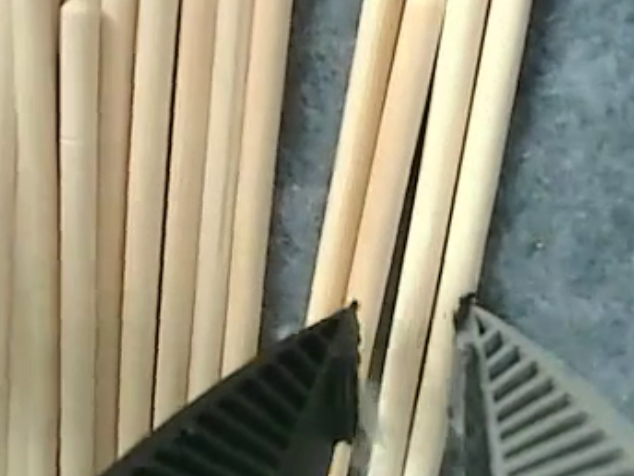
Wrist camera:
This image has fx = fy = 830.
[INFO] nearer the camera, point <306, 155> or point <98, 460>: point <306, 155>
[INFO] nearer the camera, point <234, 213> or point <574, 6>: point <574, 6>
[INFO] distance point <98, 460> to point <150, 323>: 0.029 m
[INFO] depth of point <299, 168>: 0.129 m
